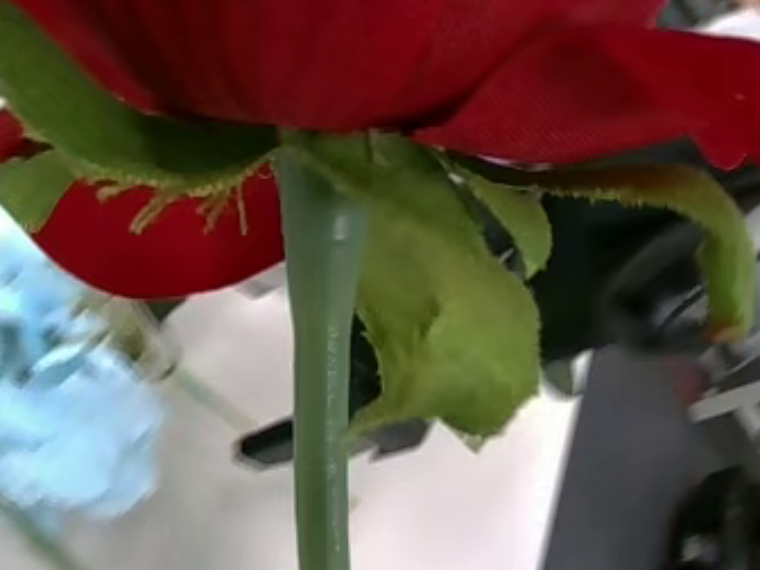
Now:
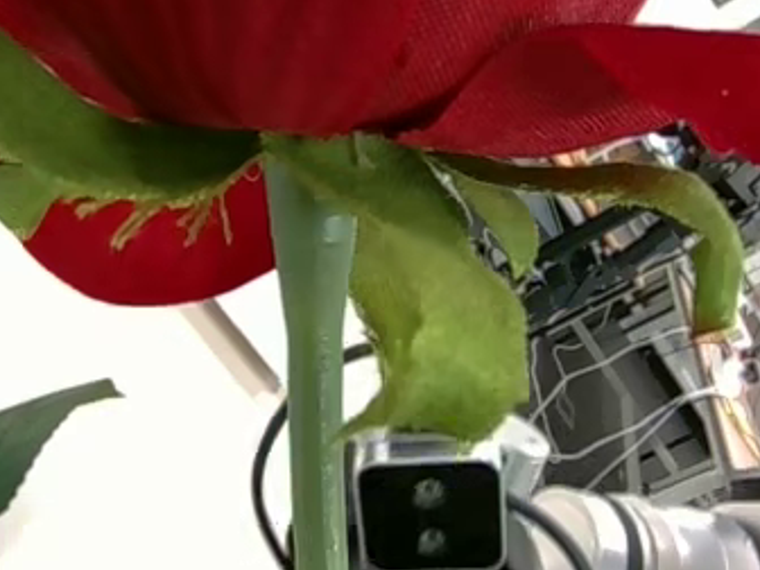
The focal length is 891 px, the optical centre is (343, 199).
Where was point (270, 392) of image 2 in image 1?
hidden
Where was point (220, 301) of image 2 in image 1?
hidden
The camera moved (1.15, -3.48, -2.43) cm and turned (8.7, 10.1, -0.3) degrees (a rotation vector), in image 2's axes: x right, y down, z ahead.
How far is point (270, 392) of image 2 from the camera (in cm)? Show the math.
Match in image 1: hidden, so can't triangulate
Estimated depth ≈ 75.8 cm
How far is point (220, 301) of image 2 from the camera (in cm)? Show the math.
Match in image 1: hidden, so can't triangulate
Estimated depth ≈ 73.3 cm
